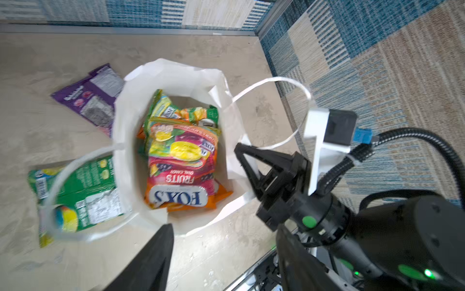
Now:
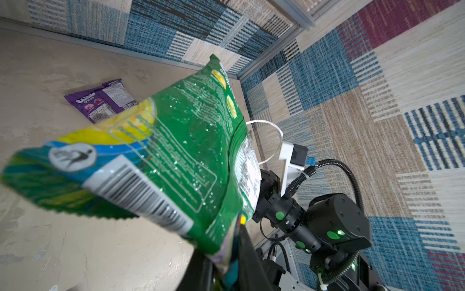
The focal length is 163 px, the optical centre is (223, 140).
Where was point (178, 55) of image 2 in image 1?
[175, 20]
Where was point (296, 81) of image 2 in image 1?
[338, 17]
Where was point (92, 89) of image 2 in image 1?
[79, 81]
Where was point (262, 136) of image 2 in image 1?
[293, 103]
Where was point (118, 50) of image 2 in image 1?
[104, 29]
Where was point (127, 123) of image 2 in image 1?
moved
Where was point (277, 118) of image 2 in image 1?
[312, 77]
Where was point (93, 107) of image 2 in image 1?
[82, 102]
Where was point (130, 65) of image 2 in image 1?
[120, 45]
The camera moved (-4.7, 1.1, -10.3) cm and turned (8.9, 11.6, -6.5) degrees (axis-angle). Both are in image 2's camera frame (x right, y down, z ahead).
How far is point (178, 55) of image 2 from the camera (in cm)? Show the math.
In image 1: (175, 20)
Lens distortion: small, but non-square pixels can throw off triangulation
Depth ~ 64.3 cm
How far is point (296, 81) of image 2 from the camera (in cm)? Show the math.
In image 1: (338, 17)
Lens distortion: small, but non-square pixels can throw off triangulation
Depth ~ 69.4 cm
